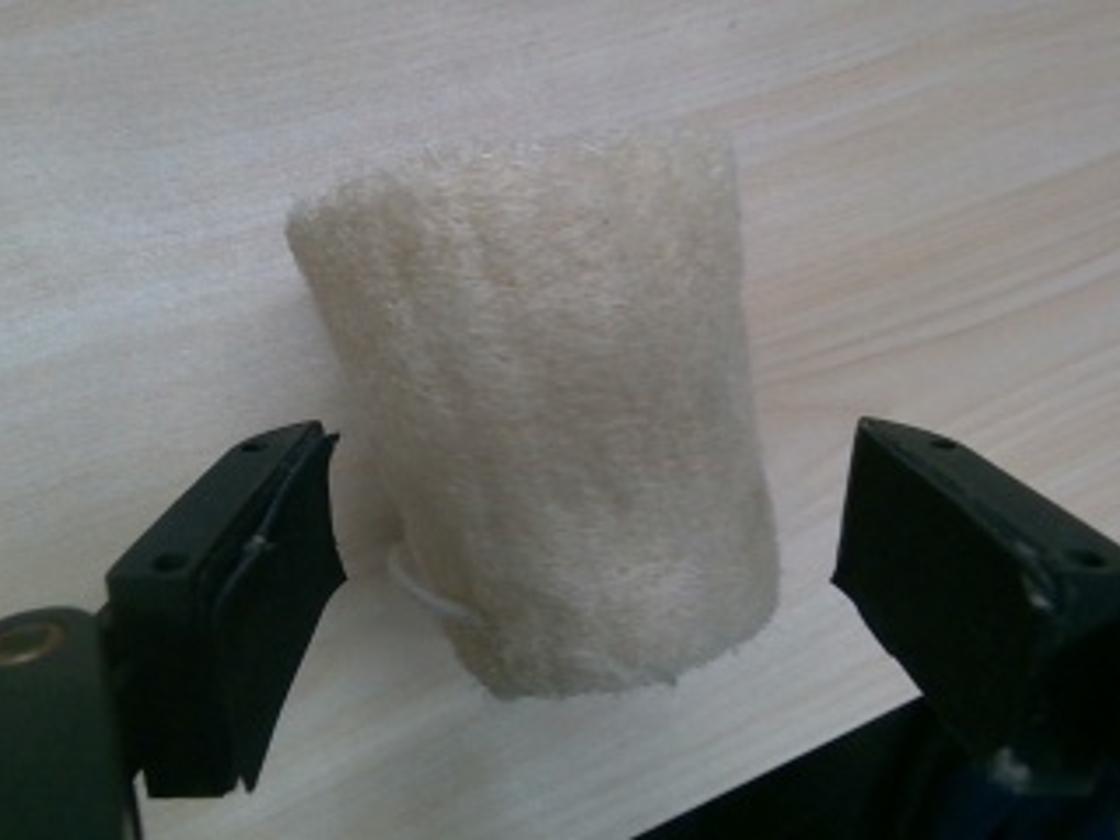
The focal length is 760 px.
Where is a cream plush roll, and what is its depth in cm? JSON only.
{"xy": [523, 271], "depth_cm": 9.1}
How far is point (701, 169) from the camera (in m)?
0.098
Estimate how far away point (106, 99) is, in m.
0.136
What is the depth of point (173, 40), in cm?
13.7
